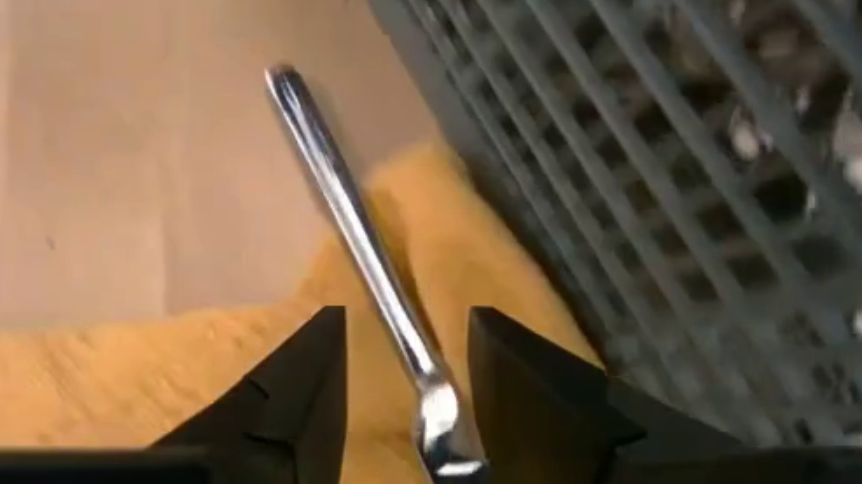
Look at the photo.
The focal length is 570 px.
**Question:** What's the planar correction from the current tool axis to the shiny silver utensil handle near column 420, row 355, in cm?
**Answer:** right by 0.9 centimetres, then down by 3.0 centimetres

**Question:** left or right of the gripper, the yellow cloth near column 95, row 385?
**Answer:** left

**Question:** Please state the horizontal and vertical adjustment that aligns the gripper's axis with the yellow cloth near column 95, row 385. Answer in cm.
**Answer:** left by 8.1 centimetres, then down by 3.6 centimetres

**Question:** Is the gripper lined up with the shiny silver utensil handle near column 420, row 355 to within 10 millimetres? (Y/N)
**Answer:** N

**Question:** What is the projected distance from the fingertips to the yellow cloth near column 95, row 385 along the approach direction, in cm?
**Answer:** 3.6 centimetres

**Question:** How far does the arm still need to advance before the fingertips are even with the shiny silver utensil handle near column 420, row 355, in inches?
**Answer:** 1.6 inches

